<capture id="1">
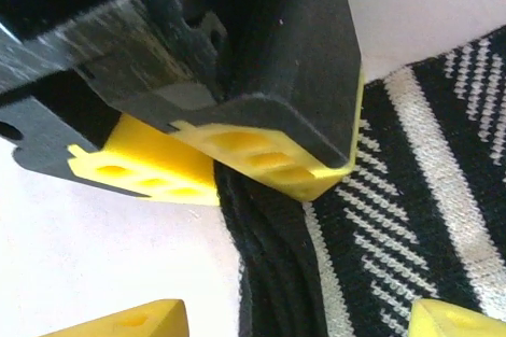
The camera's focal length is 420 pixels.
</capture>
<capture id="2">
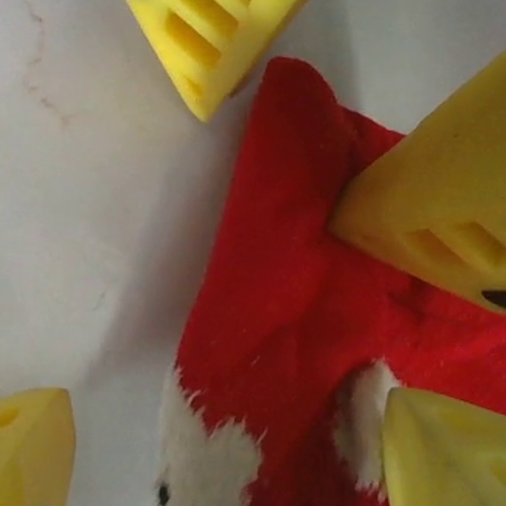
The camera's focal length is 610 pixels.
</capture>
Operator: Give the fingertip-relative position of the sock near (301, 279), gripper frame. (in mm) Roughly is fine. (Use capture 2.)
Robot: 13 mm right, 9 mm up and 25 mm forward
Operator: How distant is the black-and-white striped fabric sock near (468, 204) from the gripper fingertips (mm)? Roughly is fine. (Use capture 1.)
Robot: 68 mm
